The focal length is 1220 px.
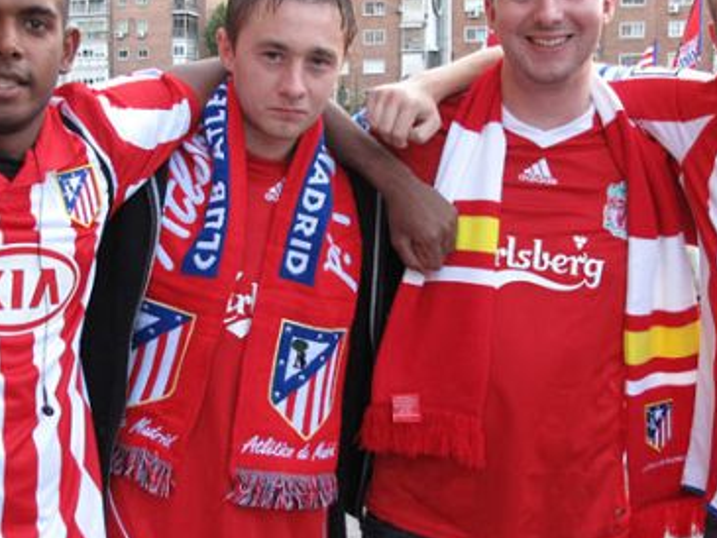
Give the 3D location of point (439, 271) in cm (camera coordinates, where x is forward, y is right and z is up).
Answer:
(279, 18, -1)

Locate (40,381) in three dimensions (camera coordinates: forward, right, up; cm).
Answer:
(232, -62, -22)

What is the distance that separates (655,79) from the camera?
3.12m

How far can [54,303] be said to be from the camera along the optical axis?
2.35 meters

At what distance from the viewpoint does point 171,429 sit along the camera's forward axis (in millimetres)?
2522

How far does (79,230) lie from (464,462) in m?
0.98

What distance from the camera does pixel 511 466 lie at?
8.89 feet

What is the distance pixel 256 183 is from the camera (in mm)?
2712

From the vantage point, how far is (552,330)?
276 centimetres

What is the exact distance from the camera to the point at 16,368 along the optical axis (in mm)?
2288

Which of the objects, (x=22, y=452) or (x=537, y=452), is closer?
(x=22, y=452)

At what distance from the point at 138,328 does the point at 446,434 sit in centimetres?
71

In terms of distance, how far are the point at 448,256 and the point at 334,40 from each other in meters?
0.54

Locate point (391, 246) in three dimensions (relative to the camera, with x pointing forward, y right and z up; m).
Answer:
(2.89, 0.08, 0.05)

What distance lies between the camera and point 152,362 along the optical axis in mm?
2571

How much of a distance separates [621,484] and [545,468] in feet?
0.61

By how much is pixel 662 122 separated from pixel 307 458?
3.94 ft

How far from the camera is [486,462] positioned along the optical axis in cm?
272

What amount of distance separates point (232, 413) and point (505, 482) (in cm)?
63

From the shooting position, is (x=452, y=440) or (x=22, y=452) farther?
(x=452, y=440)
